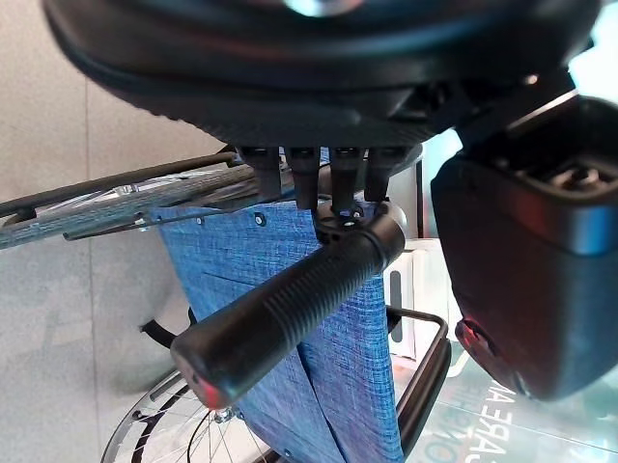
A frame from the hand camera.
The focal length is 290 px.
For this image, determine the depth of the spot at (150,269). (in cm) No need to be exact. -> 80 centimetres, roughly.
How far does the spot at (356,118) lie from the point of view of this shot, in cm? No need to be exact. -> Estimated at 6 centimetres.
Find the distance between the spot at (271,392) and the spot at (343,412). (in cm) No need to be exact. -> They're about 15 centimetres apart.
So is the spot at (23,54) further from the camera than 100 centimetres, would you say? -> No.
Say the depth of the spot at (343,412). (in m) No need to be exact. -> Its depth is about 0.30 metres.
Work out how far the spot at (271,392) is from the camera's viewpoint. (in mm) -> The camera is 408 millimetres from the spot at (271,392).
